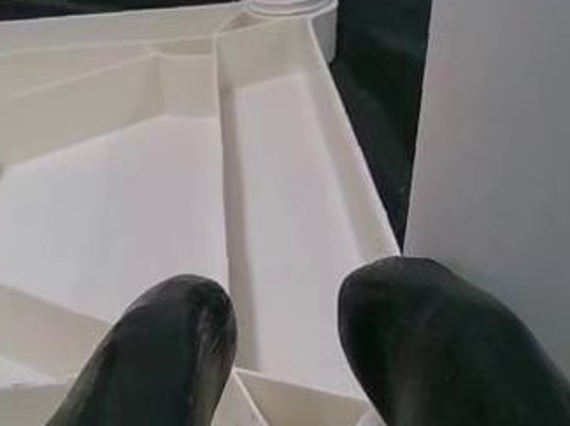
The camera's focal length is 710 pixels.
<question>depth from camera for point (97, 116)</question>
<answer>33.1 cm, roughly.</answer>
<question>Which is the more faraway one, point (225, 102) or point (225, 340)?</question>
<answer>Point (225, 102) is further away.</answer>
<question>Can you tell how far point (193, 130) is from the camera?</question>
<answer>Close to 33.6 cm.</answer>
<question>which of point (78, 99) and point (81, 388) does the camera see from farther away</question>
<answer>Point (78, 99) lies farther out.</answer>
<question>what is distance of point (444, 188) to the camera</question>
<answer>I'd say 9.2 cm.</answer>
